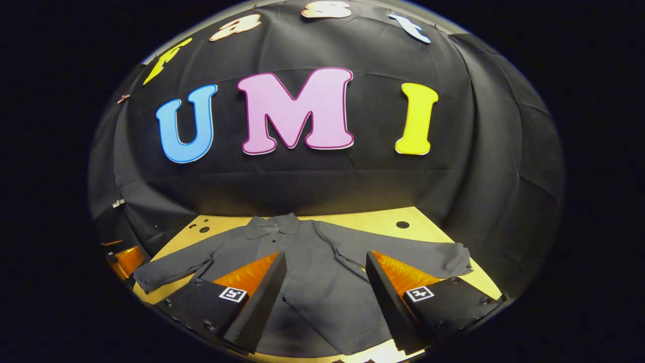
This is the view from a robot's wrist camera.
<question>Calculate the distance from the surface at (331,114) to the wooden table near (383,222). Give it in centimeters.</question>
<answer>52.8 centimeters</answer>
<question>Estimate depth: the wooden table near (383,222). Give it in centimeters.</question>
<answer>64.8 centimeters</answer>
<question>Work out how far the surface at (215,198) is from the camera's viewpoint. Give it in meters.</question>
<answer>0.604 meters</answer>
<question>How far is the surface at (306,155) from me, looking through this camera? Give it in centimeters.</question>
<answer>57.0 centimeters</answer>
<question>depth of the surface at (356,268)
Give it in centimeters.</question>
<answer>39.8 centimeters</answer>
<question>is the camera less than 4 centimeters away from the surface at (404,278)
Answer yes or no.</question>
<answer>no</answer>
